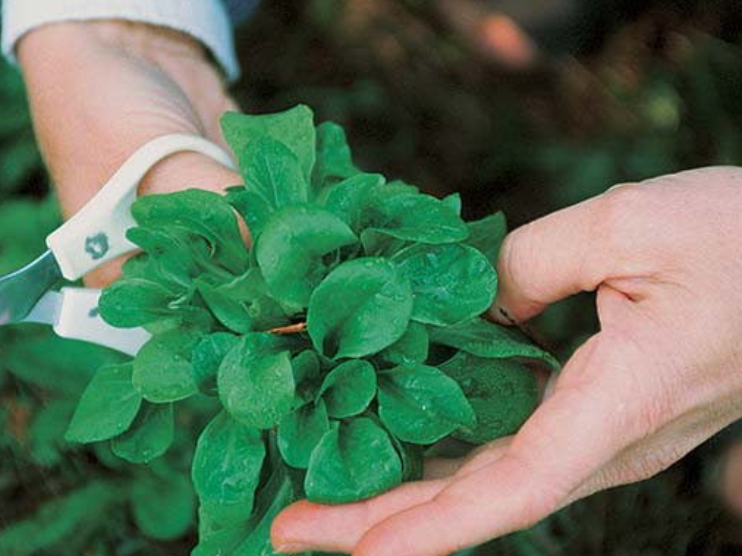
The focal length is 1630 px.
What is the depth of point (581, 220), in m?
0.452
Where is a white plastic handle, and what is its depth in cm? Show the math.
Pixel: (116, 207)
Edge pixels: (57, 263), (194, 135)
Size in pixels = sqrt((194 - 57)^2 + (263 - 135)^2) = 187 px
Real size: about 5.6 cm
Depth = focal length * real size / size in pixels = 1630 * 5.6 / 187 = 48.8 cm
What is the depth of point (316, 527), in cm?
43.5
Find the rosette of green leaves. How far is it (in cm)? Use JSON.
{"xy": [301, 344], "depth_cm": 45.1}
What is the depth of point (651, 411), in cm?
44.1
